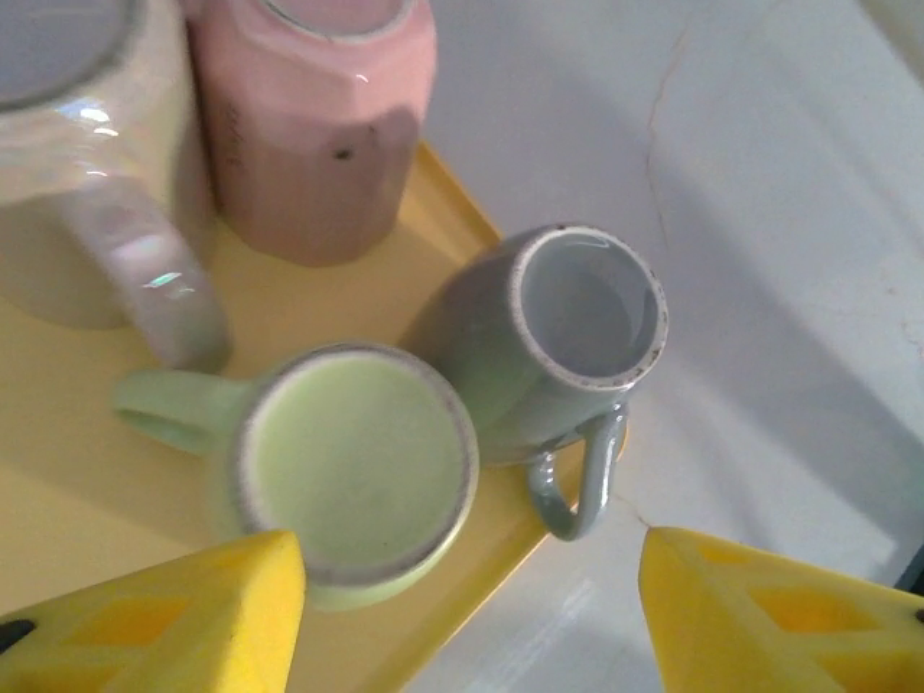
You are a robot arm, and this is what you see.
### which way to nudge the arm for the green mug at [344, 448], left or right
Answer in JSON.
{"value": "left"}

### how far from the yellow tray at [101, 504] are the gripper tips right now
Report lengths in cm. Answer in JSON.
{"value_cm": 17.0}

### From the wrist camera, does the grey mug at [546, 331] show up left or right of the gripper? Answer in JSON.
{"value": "right"}

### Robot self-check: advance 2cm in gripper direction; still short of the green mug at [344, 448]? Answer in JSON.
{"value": true}

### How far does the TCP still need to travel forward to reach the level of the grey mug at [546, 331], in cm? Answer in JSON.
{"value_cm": 7.8}

